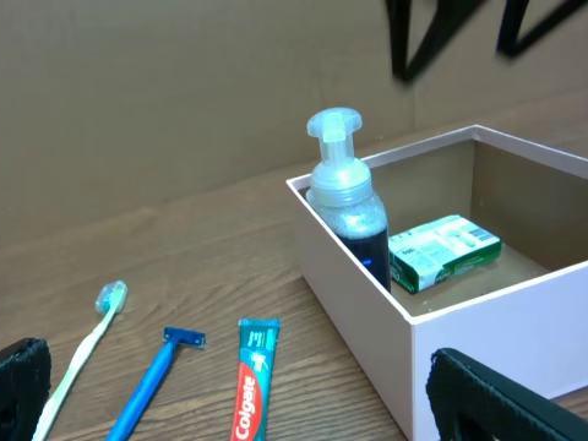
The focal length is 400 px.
**Taking the toothbrush @ (x=112, y=295) as the fixed target, in which direction, right or left, must the box @ (x=532, y=312) travel within the frame?**
Left.

**Horizontal position check: is the toothbrush @ (x=112, y=295) right or left of the teal toothpaste tube @ (x=259, y=330) in the image?**
Left.

**Relative to the gripper, is the bottle @ (x=343, y=200) on the right?**
Yes.

**can you tell me if the box @ (x=532, y=312) is down or up from the bottle @ (x=343, y=200) in the picture?**
Down.

